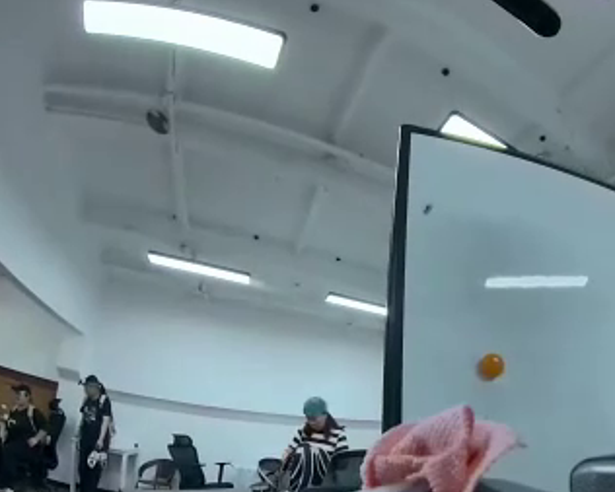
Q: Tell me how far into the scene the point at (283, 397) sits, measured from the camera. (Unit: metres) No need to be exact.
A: 3.45
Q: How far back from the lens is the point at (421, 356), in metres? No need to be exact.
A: 0.29
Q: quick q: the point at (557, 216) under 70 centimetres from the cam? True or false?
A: true
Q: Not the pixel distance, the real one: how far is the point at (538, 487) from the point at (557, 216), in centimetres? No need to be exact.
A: 44
